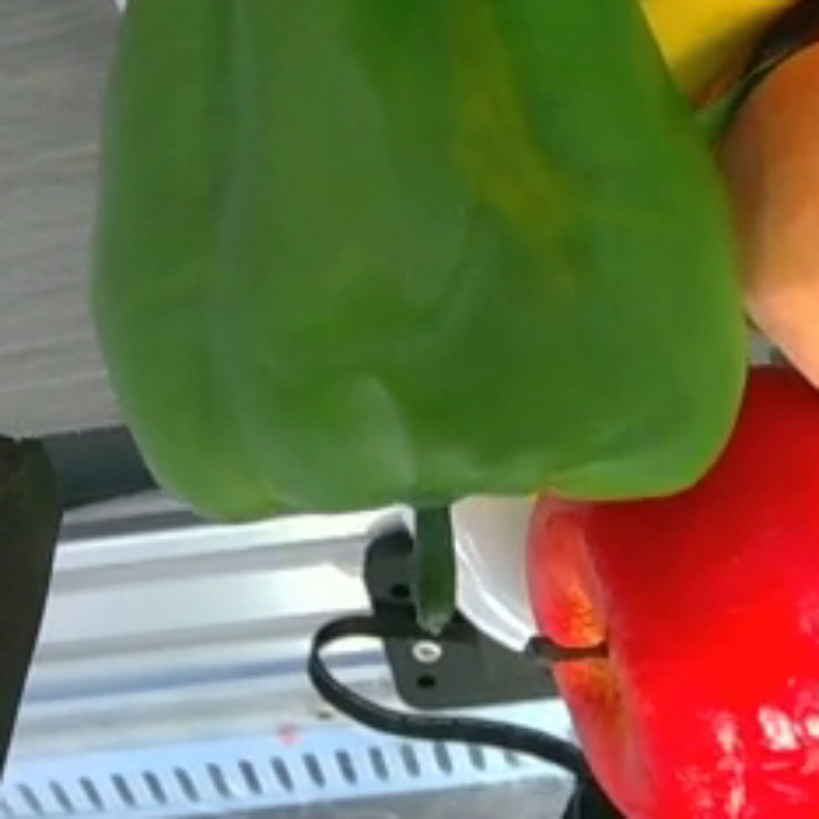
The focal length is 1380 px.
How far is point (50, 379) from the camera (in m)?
0.370
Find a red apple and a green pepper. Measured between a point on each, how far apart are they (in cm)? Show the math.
Red apple: at (726, 708), depth ≈ 19.5 cm
Green pepper: at (414, 208), depth ≈ 14.8 cm
Gap in the image plane ≈ 8.0 cm
Depth gap = 19.5 − 14.8 = 4.7 cm
Distance = √(gap in the image plane² + depth gap²) = √(8.0² + 4.7²) = 9.3 cm
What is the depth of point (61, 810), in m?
0.471
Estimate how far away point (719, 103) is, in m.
0.195
